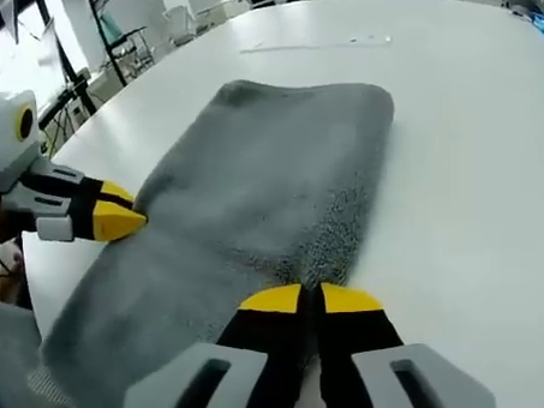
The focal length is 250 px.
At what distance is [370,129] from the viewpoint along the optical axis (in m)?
0.16

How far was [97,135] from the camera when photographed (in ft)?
1.44

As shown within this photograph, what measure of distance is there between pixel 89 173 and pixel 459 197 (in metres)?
0.47

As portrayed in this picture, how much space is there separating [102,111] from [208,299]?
694 mm

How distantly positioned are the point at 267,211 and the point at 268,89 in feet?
0.46

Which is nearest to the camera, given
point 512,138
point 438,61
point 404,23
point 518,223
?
point 518,223

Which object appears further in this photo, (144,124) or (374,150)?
(144,124)

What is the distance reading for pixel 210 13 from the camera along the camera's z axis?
3026 millimetres

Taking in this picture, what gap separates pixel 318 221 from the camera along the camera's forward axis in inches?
5.32

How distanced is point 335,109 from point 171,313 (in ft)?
0.61

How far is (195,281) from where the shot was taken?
14.4 cm

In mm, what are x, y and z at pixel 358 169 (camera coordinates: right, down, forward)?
(52, -20, 147)

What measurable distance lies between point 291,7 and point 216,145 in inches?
32.64

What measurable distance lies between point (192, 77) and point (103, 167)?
0.24 metres

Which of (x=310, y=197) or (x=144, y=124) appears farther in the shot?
(x=144, y=124)

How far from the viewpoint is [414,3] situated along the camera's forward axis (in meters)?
0.46

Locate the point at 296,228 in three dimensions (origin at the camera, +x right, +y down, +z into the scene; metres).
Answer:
(0.013, 0.014, 0.138)

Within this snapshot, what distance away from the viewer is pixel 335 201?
0.14m

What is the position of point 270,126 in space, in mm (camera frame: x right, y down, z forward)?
(-2, -63, 202)

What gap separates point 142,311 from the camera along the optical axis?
5.55 inches

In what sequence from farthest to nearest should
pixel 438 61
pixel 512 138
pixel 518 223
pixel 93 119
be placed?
pixel 93 119, pixel 438 61, pixel 512 138, pixel 518 223

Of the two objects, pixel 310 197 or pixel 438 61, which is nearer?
pixel 310 197

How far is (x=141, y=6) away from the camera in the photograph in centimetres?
310.1
